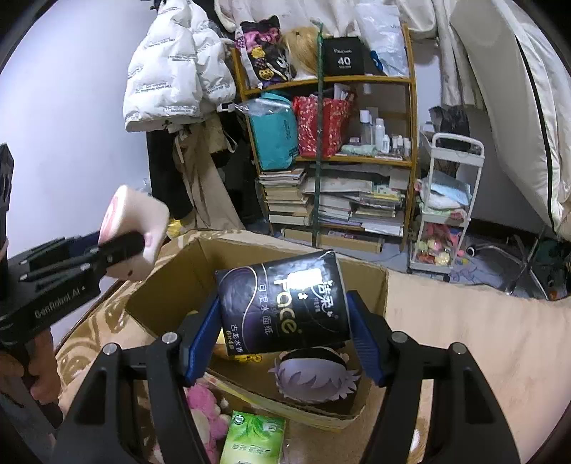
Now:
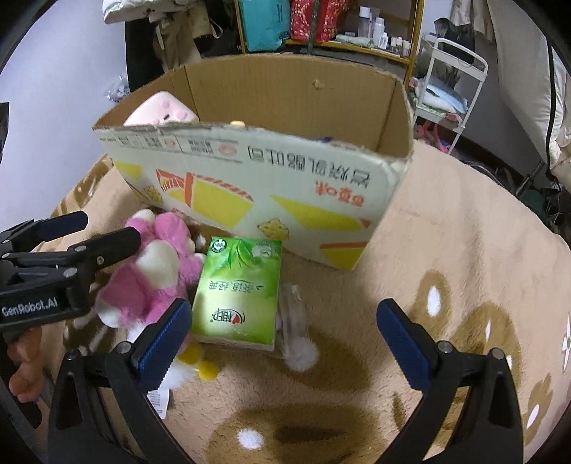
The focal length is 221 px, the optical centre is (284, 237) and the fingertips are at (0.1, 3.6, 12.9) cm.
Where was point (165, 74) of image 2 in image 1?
[180, 247]
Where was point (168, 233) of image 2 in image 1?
[200, 404]
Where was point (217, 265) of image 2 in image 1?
[238, 433]
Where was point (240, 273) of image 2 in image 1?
[254, 440]
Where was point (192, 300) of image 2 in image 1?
[220, 452]
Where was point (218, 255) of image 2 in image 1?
[238, 427]
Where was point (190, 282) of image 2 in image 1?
[218, 438]
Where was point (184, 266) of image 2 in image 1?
[213, 427]
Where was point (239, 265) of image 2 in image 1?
[254, 435]
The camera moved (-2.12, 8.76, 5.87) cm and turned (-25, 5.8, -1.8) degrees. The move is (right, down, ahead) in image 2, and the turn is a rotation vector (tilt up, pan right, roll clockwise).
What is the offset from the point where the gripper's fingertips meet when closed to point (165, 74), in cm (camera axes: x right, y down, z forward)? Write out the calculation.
Match in image 1: (180, 247)
Lens distortion: too large to triangulate
Depth ≈ 17.0 cm
Right of the camera ≈ -13.5 cm
Down from the camera ≈ -18.3 cm
From the fingertips = (right, down, depth) - fingertips = (-13.5, -18.3, 17.0) - (0.1, 3.6, 12.9) = (-13.6, -21.9, 4.1) cm
Between the fingers? no
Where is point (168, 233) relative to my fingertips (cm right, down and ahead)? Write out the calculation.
Match in image 1: (200, 404)
Lens distortion: too large to triangulate
Depth ≈ 15.2 cm
Right of the camera ≈ -8.9 cm
Down from the camera ≈ -0.3 cm
From the fingertips = (right, down, depth) - fingertips = (-8.9, -0.3, 15.2) - (0.1, 3.6, 12.9) = (-9.0, -3.9, 2.3) cm
Between the fingers? no
